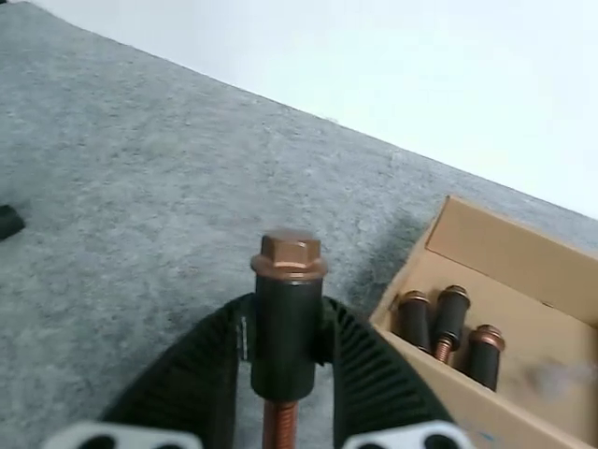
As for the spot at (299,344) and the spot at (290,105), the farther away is the spot at (290,105).
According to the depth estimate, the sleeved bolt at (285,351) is 11.5 cm from the camera.
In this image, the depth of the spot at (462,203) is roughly 29.6 cm.
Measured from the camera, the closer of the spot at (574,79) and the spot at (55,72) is the spot at (574,79).
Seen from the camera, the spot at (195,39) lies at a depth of 50.6 cm.
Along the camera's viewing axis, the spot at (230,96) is 48.3 cm out.
